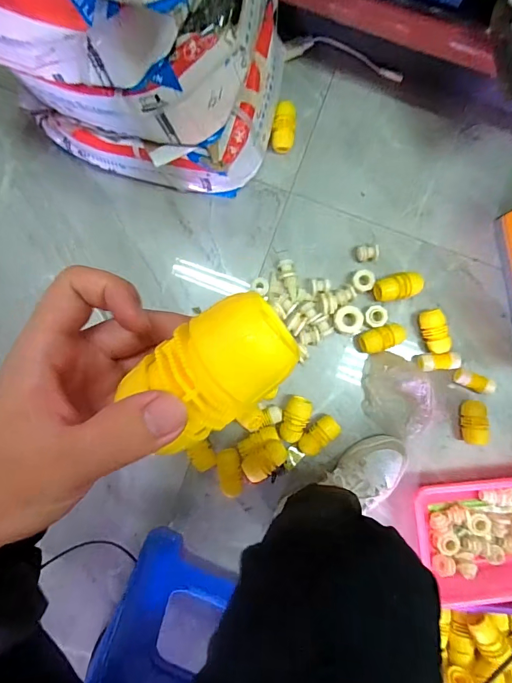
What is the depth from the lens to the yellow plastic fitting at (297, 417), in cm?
71.3
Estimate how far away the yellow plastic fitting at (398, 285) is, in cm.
70.5
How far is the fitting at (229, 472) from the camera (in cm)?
70.8
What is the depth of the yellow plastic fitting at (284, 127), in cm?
70.9
